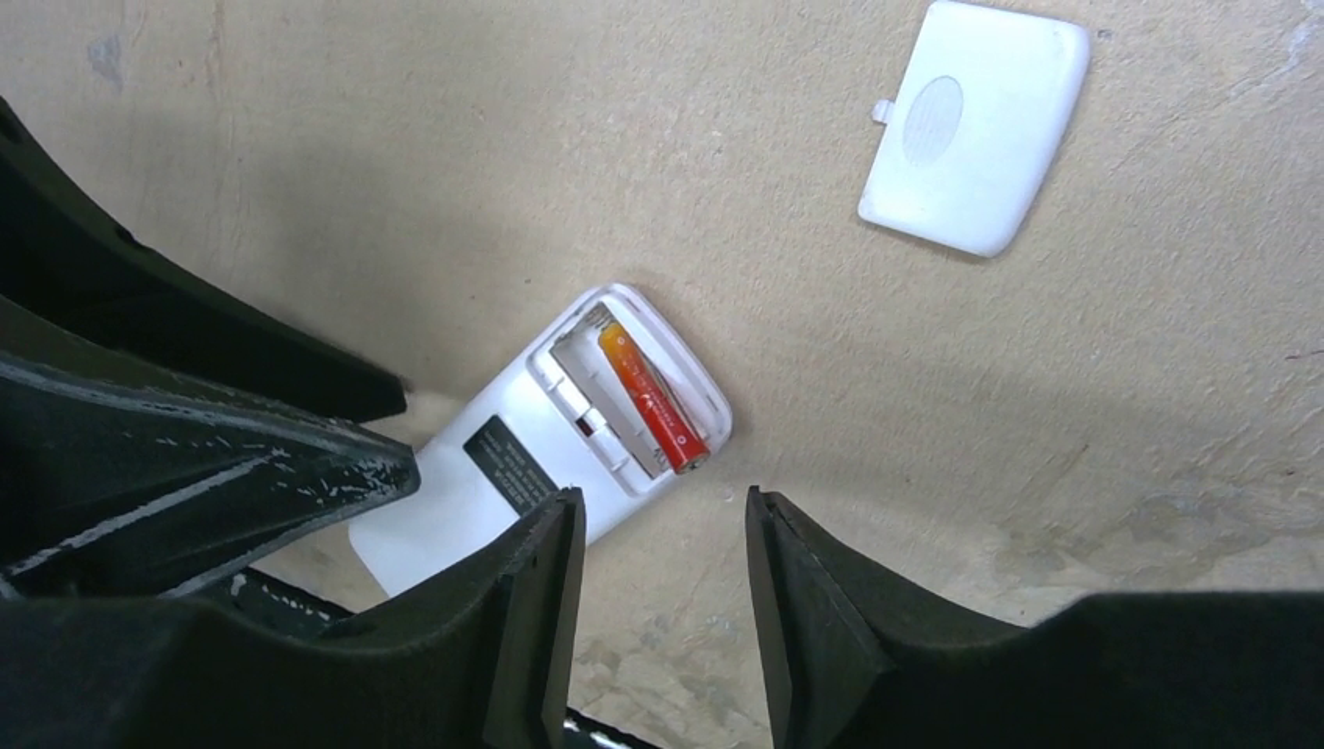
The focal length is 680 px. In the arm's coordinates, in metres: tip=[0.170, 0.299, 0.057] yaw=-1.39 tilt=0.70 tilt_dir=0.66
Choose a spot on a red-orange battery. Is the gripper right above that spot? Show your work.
Red-orange battery: pixel (678, 437)
Spot straight below the gripper: (708, 462)
Gap right in the picture ≈ -0.007 m
Gap up in the picture ≈ 0.007 m
Picture right, in the arm's axes = (cos(yaw), sin(yaw)) = (cos(-1.39), sin(-1.39)) = (0.180, -0.984)
Picture up, in the arm's axes = (-sin(yaw), cos(yaw)) = (0.984, 0.180)
Move = gap right × picture right + gap up × picture up = -0.007 × (0.180, -0.984) + 0.007 × (0.984, 0.180) = (0.006, 0.008) m
Target = tip + move = (0.170, 0.299) + (0.006, 0.008) = (0.176, 0.307) m
Distance to move = √(0.006² + 0.008²) = 0.010 m
Lined up (within 0.02 m)? 0.010 < 0.02, so yes
